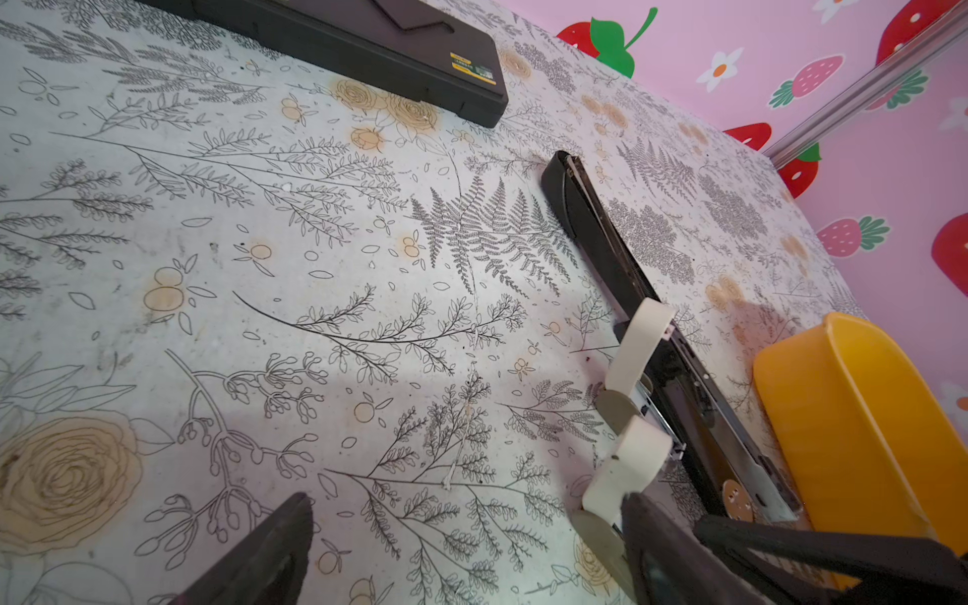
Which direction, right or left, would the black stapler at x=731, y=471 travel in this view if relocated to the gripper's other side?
Left.
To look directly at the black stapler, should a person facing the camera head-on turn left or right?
Left.
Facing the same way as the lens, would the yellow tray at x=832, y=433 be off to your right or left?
Right.
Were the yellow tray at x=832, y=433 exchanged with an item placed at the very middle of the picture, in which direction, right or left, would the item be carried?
Right.
